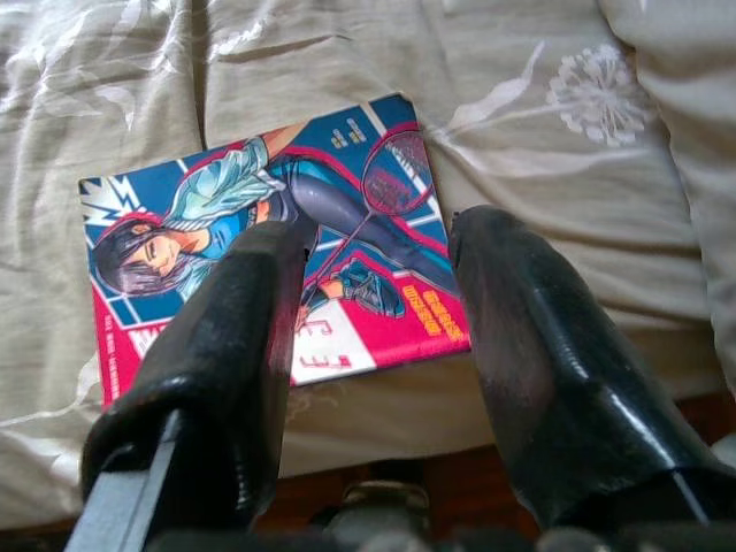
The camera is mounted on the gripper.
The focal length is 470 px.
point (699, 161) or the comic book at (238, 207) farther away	The comic book at (238, 207).
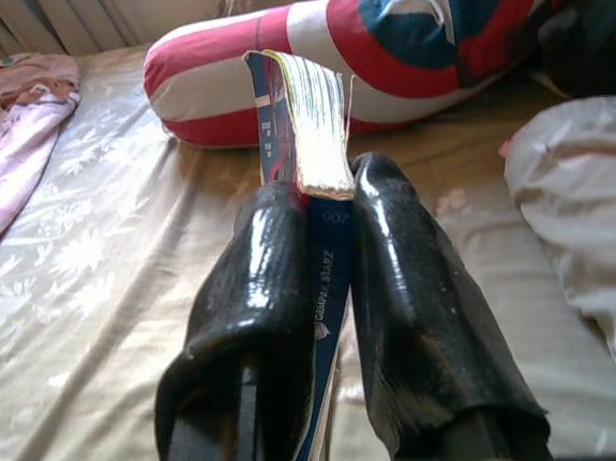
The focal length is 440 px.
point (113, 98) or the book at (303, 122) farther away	Point (113, 98).
